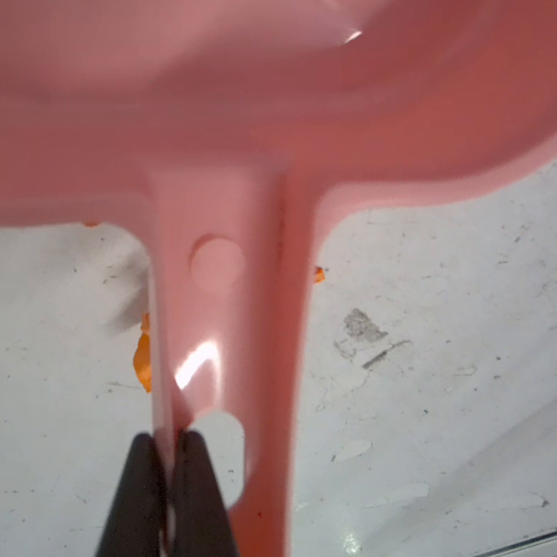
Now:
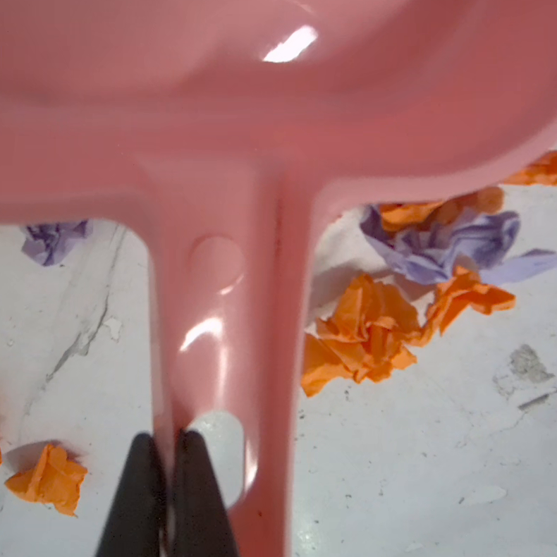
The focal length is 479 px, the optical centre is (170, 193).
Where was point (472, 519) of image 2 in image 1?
[347, 473]
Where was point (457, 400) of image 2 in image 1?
[308, 369]
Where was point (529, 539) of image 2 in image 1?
[401, 482]
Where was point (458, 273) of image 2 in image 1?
hidden
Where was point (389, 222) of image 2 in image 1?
hidden
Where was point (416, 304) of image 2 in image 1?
hidden
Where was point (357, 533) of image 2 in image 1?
hidden
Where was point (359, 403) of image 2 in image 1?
hidden
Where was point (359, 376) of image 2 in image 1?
hidden
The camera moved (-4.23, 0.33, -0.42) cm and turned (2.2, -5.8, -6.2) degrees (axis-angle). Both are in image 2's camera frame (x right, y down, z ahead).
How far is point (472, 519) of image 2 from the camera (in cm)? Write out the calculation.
Same point in image 1: (347, 473)
Lens distortion: small, but non-square pixels can throw off triangulation
Estimated depth ≈ 20.2 cm
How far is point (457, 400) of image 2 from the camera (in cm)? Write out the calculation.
Same point in image 1: (308, 369)
Lens distortion: small, but non-square pixels can throw off triangulation
Estimated depth ≈ 17.0 cm
